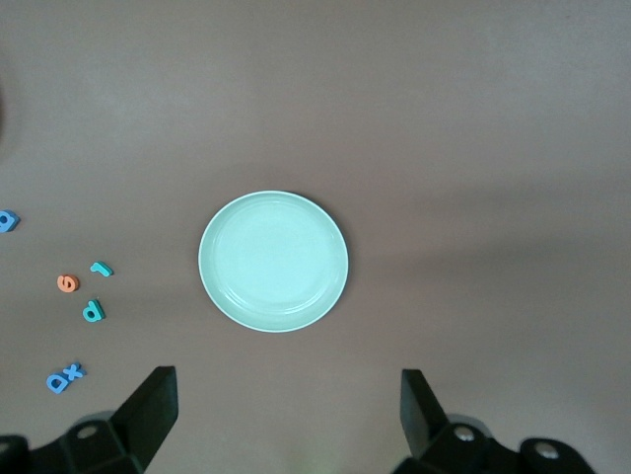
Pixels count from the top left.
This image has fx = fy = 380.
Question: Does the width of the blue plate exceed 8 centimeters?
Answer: Yep

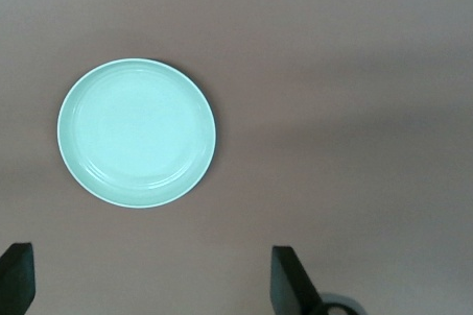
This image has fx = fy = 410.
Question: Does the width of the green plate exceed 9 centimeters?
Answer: Yep

